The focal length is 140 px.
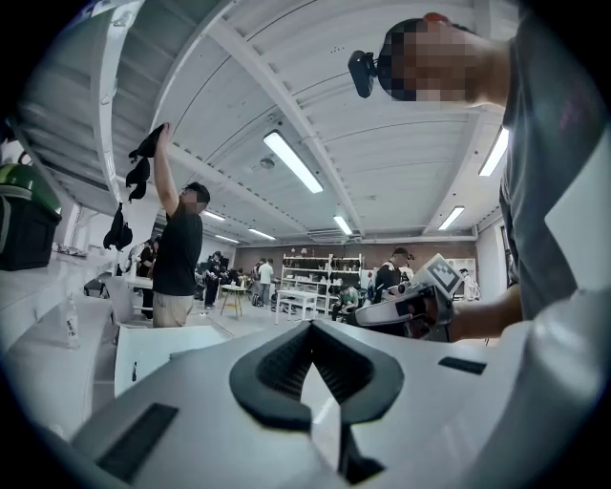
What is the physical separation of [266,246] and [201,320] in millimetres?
3413

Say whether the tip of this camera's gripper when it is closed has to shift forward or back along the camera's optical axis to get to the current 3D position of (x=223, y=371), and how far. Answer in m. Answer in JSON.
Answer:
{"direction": "back", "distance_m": 0.062}

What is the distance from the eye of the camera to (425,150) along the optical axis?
1405mm

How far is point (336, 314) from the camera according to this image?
329.4 centimetres

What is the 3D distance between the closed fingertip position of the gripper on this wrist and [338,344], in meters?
0.038

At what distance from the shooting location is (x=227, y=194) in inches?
122.33

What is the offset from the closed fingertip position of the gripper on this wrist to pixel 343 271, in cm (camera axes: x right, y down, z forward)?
(109.0, 70.9, 421.5)

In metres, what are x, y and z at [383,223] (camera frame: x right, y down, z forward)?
(2.257, -0.689, 3.976)

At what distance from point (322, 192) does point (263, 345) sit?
3.069 meters

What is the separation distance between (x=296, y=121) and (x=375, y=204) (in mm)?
2495

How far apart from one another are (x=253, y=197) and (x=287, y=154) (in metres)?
1.833

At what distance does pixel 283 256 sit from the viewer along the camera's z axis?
16.620 feet

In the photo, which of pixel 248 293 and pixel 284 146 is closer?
pixel 284 146

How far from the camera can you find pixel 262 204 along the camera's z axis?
3314 millimetres

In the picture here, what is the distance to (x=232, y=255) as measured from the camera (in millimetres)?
5312

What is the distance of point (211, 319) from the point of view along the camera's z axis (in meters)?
2.490

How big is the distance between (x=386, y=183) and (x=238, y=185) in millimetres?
2895

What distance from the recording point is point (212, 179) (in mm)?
2236

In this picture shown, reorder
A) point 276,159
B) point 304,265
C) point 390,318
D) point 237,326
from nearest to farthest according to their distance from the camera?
point 390,318, point 276,159, point 237,326, point 304,265

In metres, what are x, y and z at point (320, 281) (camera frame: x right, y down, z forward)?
(0.417, 1.122, 4.615)

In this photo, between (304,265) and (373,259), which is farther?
(304,265)

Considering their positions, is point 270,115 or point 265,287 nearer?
point 270,115

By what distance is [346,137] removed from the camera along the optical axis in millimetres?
1538

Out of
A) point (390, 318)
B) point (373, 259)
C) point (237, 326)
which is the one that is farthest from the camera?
point (373, 259)

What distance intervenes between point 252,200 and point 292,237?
7.618 ft

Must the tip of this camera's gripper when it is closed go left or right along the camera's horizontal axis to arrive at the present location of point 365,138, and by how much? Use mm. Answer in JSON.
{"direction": "right", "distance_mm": 728}

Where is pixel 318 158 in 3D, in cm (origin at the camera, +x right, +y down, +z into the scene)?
(14.3, -117.7, 172.2)
